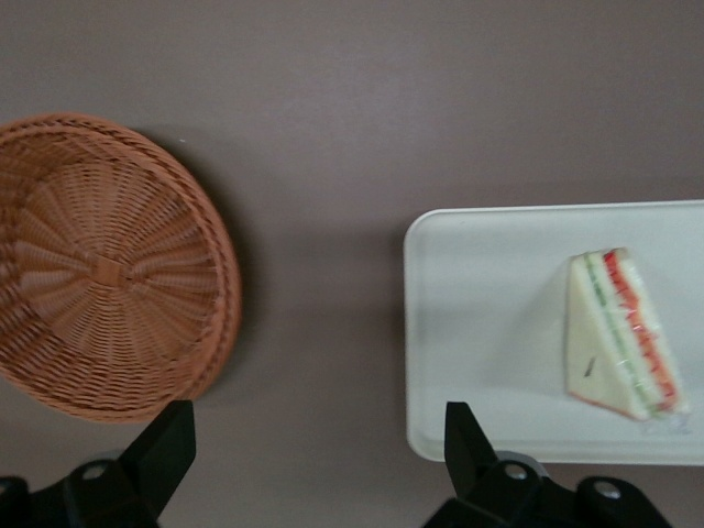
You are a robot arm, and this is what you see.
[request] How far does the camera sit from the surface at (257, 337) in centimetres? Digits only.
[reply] 44.4
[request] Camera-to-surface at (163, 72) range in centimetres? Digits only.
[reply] 38.7
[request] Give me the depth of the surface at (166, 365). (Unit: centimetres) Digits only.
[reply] 44.1
